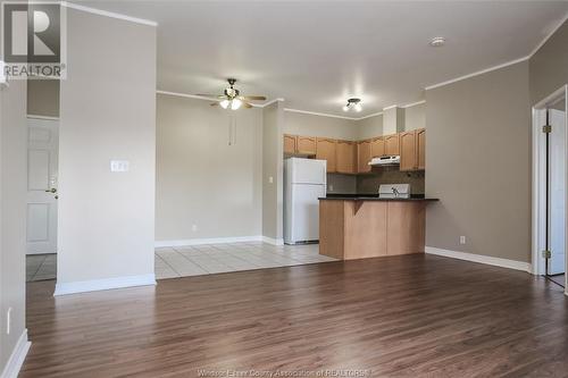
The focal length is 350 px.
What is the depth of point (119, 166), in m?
3.625
